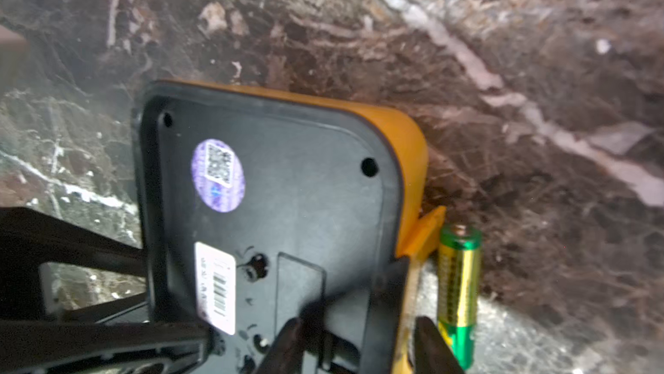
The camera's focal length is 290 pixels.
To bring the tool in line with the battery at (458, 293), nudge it right.
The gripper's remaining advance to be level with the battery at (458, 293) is 0.6 centimeters.
